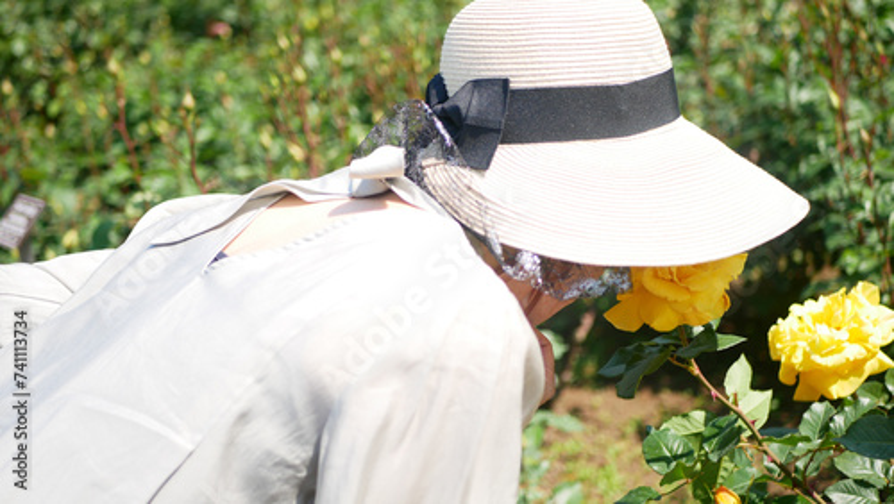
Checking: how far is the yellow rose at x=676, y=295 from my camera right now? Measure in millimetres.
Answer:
The depth is 1109 millimetres.
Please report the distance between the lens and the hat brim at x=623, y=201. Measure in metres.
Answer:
Roughly 1.111 metres from the viewpoint.
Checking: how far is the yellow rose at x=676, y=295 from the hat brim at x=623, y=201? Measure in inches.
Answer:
Approximately 3.4 inches.
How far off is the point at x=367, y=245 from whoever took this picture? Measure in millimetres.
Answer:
Approximately 1034 millimetres.
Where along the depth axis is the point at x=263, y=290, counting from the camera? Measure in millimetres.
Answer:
Its depth is about 1032 millimetres.
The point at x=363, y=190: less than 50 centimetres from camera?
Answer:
nope
